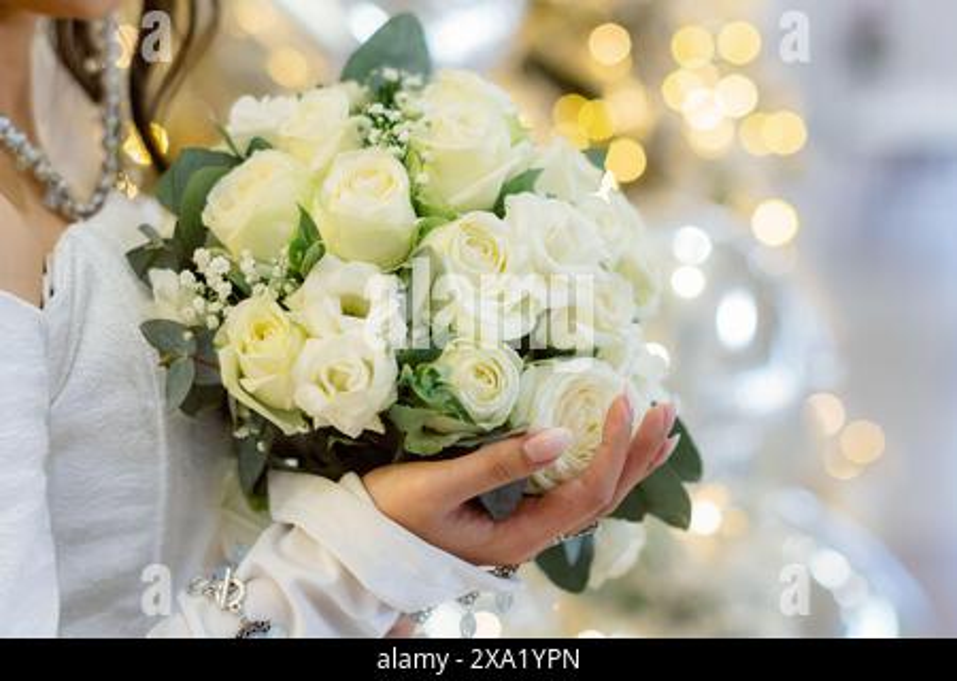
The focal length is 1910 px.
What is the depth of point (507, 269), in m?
0.863
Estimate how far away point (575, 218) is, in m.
0.890
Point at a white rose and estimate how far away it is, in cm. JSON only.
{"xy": [464, 143], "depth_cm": 89.2}
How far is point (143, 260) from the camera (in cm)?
95.8
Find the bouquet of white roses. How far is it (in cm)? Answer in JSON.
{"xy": [403, 284], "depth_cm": 87.2}
